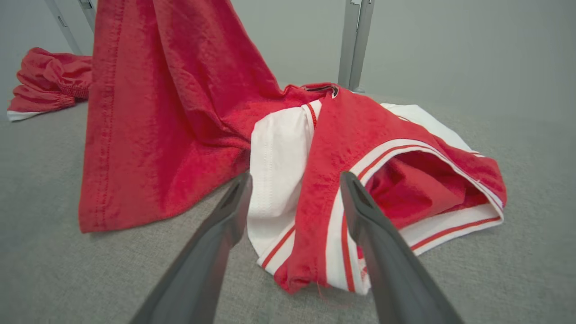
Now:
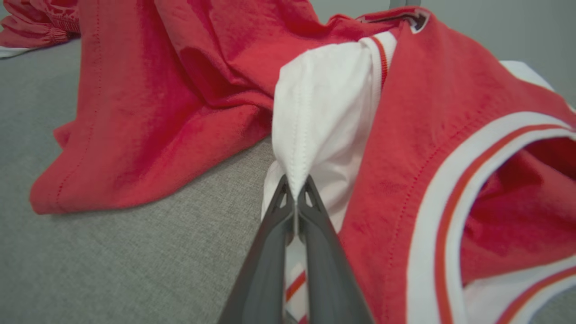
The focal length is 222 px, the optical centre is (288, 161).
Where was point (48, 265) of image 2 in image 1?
[93, 272]
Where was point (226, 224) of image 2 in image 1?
hidden
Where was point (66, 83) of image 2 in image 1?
[82, 139]
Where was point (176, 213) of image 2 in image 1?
[187, 225]
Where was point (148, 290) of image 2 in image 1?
hidden
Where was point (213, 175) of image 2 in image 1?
[212, 197]
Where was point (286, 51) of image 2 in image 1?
[257, 110]
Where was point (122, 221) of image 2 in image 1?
[148, 234]
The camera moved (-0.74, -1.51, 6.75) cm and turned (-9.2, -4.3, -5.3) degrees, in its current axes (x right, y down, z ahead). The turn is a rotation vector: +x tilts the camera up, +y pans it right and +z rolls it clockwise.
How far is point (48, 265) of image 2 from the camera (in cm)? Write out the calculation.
Match in image 1: (93, 272)
Lens distortion: too large to triangulate
Estimated depth: about 11.6 cm
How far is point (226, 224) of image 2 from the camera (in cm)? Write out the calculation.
Match in image 1: hidden, so can't triangulate
Estimated depth: about 12.3 cm
